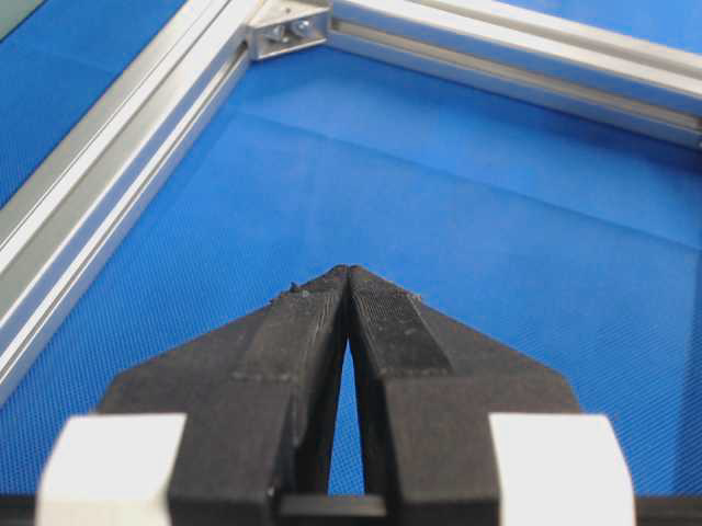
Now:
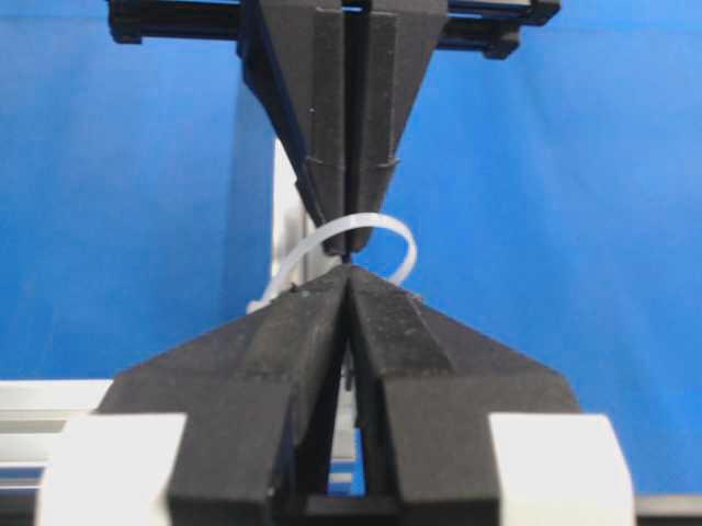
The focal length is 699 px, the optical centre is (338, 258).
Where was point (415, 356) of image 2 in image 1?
on the gripper
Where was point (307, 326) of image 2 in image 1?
on the gripper
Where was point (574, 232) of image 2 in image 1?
out of view
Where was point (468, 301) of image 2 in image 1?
out of view
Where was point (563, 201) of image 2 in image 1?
out of view
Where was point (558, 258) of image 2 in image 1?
out of view
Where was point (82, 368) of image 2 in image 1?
out of view
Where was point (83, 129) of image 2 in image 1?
hidden
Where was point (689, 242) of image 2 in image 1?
out of view
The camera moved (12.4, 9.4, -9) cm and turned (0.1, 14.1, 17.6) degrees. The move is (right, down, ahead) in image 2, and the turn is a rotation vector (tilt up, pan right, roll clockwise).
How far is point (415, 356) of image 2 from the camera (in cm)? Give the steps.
In image 1: it moves with the camera, so can't triangulate
Depth ≈ 8.6 cm
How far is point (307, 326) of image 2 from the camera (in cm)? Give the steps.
In image 1: it moves with the camera, so can't triangulate
Depth ≈ 10.2 cm
